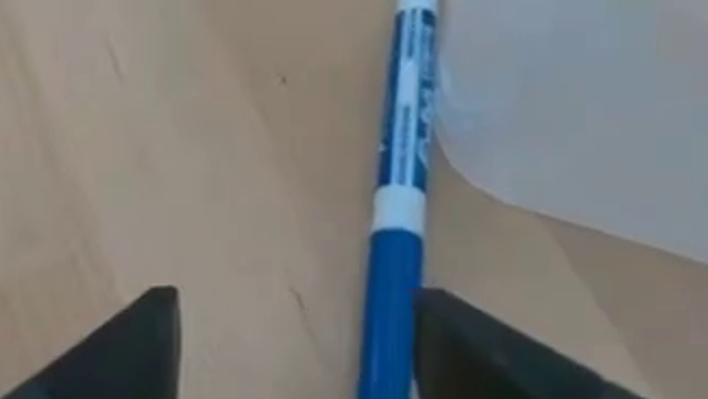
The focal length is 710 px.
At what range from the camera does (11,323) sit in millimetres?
152

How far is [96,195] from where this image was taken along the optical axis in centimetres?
16.7

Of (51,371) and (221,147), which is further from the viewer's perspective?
(221,147)

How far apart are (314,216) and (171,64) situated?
59 mm

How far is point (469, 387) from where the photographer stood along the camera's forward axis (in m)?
0.09

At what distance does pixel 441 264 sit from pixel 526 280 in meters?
0.02

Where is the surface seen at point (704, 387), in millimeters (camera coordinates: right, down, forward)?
(73, 40, 161)

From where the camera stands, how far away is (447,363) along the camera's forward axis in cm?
9.4

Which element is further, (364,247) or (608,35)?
(608,35)

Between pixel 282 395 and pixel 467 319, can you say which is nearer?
pixel 467 319

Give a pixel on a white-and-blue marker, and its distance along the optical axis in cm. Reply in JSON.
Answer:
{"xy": [395, 201], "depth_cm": 16.2}

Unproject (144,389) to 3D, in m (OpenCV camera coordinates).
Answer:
(-0.023, 0.021, 0.073)

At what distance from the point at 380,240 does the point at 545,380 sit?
0.08 metres

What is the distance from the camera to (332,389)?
0.503 feet

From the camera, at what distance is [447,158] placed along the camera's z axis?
0.18 metres

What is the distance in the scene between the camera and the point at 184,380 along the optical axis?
15.1 centimetres

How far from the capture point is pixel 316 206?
0.17 metres

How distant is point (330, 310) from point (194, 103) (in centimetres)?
6.5
